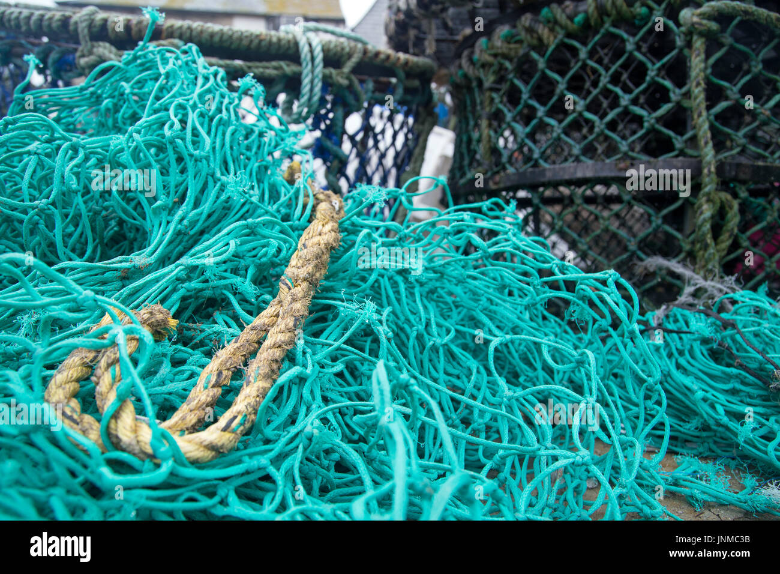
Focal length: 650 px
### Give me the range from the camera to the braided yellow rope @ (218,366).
Around 64.8 centimeters.

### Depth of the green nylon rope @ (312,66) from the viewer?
Around 120.0 centimeters.

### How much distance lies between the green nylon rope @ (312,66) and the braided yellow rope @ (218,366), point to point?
Around 73.5 centimeters.

